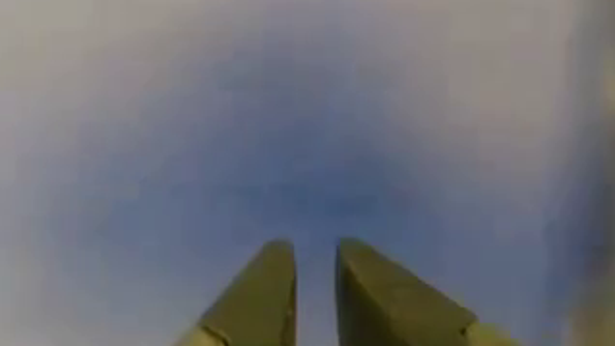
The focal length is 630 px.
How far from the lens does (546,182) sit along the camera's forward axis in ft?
0.402

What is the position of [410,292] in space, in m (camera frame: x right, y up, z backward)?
(0.014, -0.016, -0.086)

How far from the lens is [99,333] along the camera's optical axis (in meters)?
0.124

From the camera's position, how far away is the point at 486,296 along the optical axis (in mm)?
126

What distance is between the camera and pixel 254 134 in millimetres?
119

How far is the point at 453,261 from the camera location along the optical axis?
4.90 inches

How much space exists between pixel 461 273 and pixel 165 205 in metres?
0.059

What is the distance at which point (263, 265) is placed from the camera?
0.310ft

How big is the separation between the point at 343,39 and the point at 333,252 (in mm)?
41

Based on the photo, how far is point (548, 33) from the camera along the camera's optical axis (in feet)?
0.389

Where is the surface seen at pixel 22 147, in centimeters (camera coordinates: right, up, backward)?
(-5.6, 0.5, -11.9)

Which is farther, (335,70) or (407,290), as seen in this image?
(335,70)

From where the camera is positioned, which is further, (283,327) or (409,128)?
(409,128)

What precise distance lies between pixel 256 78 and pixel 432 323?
0.195 feet

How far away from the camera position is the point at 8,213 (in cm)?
12.0

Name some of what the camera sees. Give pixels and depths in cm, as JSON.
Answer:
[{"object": "tray floor", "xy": [314, 277], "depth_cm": 12.3}]

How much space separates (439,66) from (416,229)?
3.1 centimetres
